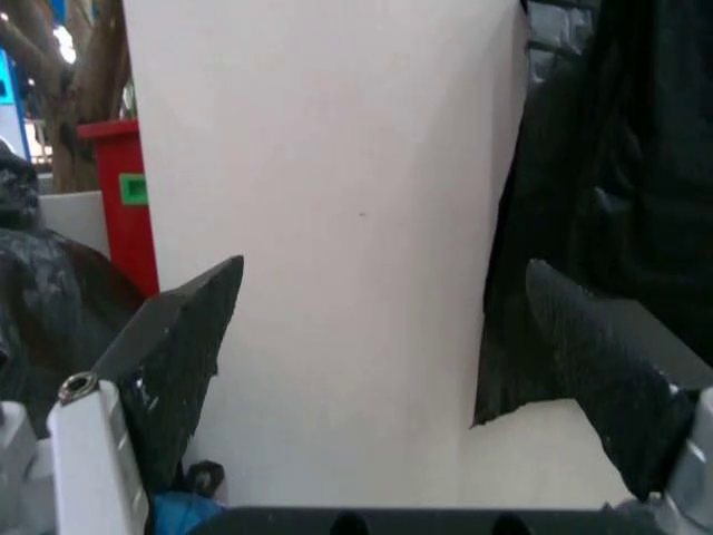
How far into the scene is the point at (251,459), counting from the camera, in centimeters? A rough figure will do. ~54 cm
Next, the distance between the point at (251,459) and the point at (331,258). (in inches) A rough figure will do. ~11 in
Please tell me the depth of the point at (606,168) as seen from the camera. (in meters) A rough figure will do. ~0.40 m
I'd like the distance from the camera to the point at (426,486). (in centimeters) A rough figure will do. ~54 cm
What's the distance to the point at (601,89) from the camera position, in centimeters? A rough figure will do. ~38 cm
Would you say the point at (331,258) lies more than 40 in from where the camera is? no
